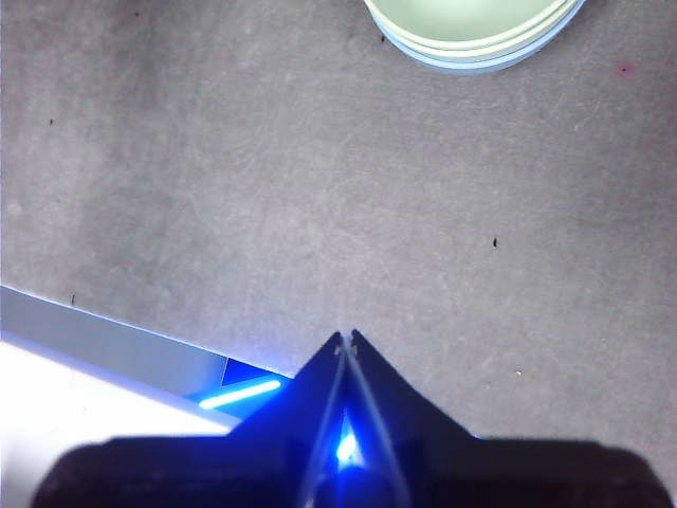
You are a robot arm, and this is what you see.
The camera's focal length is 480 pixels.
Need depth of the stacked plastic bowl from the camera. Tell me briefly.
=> Depth: 326 mm.
